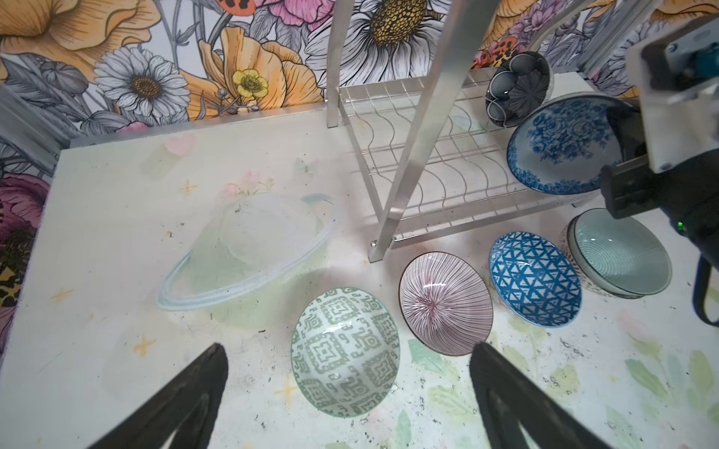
Q1. If the goal is to get the blue lattice bowl @ (535, 278) nearer the photo's vertical midline, should I tap its left or right side?
A1. right

Q2. If the blue lattice bowl @ (535, 278) were nudged toward the picture's centre line, which way would it travel, right or left?
A2. left

